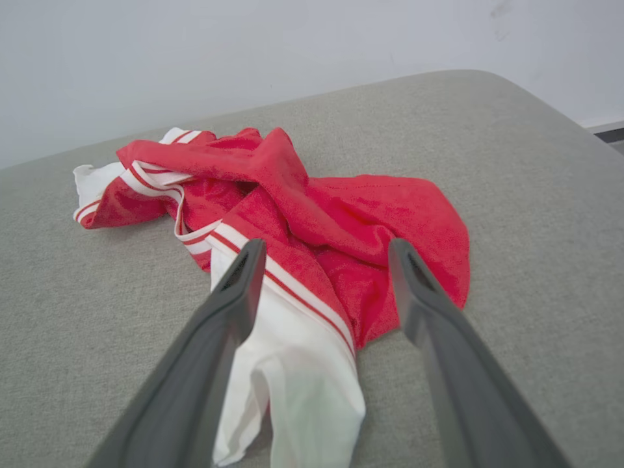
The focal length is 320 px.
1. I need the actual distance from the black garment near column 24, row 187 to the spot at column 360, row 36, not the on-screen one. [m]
no black garment in this image
